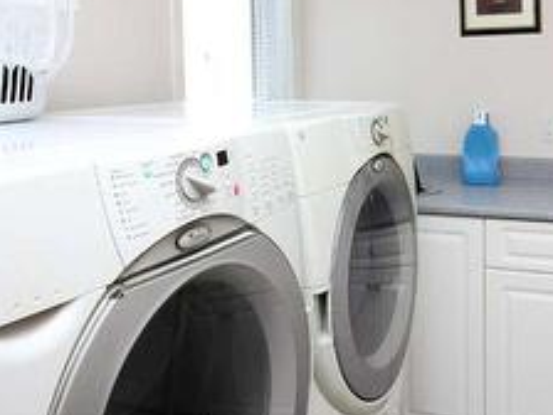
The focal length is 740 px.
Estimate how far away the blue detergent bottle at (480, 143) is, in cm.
281.1
